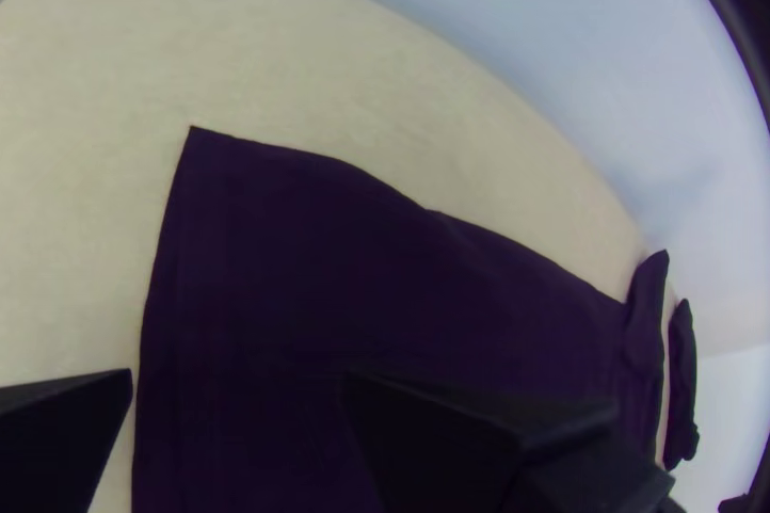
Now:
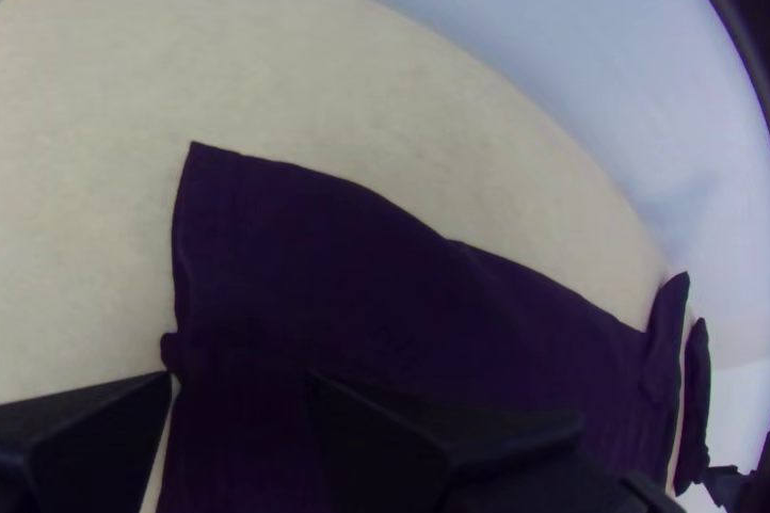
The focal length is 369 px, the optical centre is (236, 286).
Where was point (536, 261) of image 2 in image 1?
[514, 228]
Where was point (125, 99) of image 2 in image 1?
[128, 86]
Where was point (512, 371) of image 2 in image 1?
[495, 326]
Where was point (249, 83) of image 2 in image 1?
[240, 70]
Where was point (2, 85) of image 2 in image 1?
[9, 76]
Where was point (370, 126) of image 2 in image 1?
[352, 107]
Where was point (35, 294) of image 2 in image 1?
[51, 263]
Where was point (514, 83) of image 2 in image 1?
[490, 67]
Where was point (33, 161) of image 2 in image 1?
[44, 144]
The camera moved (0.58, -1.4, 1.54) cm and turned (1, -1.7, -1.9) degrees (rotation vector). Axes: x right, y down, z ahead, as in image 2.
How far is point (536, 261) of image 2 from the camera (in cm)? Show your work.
Match in image 1: (514, 228)
Lens distortion: too large to triangulate
Depth by eye ≈ 17.8 cm
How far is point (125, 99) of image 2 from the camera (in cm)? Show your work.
Match in image 1: (128, 86)
Lens distortion: too large to triangulate
Depth by eye ≈ 16.1 cm
